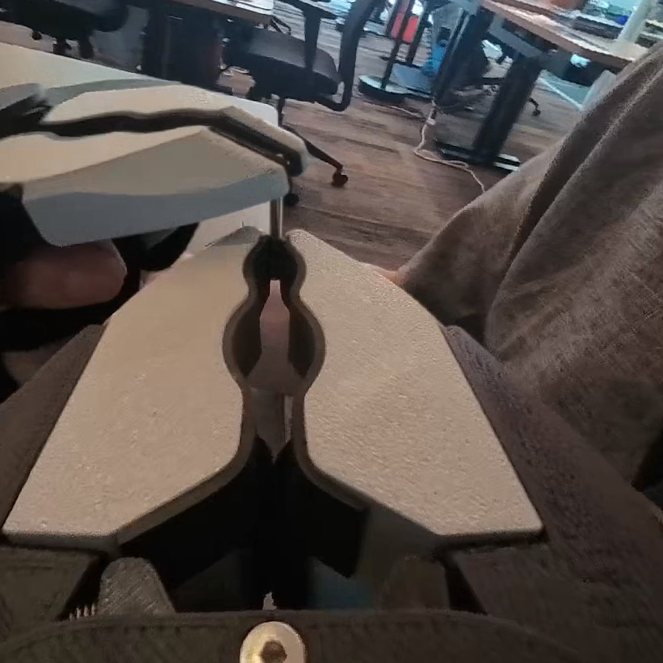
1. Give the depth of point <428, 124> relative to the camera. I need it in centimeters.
341.3 cm
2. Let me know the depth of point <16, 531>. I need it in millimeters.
63 mm
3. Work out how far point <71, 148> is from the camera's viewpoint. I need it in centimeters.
12.0 cm
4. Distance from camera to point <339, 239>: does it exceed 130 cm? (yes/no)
yes
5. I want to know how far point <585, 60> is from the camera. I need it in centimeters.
213.3 cm
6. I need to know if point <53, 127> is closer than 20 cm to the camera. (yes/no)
yes
